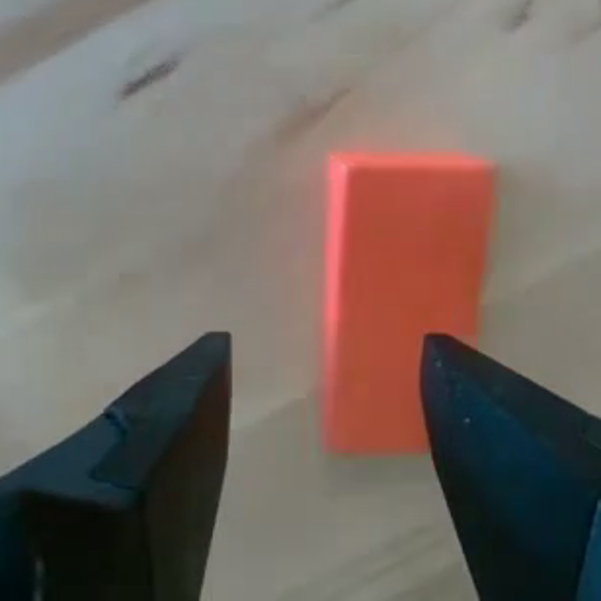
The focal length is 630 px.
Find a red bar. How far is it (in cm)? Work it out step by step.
Pixel: (408, 297)
Edges: (405, 452), (412, 152)
Size in the image = √((412 - 405)² + (452 - 152)²) = 300 px
Physical size ≈ 6.5 cm
Distance from the camera = focal length · physical size / size in the image = 630 · 6.5 / 300 = 13.7 cm
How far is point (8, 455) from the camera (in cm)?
14.3
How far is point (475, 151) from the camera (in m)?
0.131
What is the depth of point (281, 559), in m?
0.156
